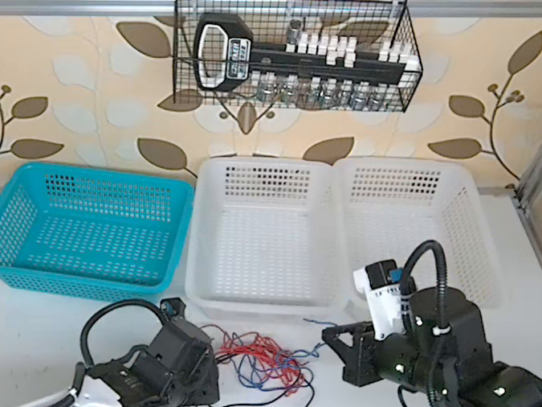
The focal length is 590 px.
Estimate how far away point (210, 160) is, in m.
1.179
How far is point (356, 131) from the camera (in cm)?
114.3
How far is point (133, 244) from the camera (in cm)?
113.7
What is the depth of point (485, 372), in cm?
61.2
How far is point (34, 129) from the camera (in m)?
1.139
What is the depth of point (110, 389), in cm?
61.7
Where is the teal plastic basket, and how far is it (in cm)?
(107, 234), 115.8 cm
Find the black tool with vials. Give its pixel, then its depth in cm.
(302, 67), 85.8 cm
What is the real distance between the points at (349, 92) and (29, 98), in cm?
57.9
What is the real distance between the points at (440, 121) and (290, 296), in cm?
44.1
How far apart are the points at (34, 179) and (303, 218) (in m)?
0.529
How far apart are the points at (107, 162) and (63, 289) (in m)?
0.308
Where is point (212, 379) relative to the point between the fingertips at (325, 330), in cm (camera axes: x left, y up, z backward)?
15.3, -6.3, 0.9
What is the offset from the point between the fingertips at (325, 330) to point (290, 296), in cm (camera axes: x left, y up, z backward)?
1.1, 2.7, -26.9
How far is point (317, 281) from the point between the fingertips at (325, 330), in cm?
28.1
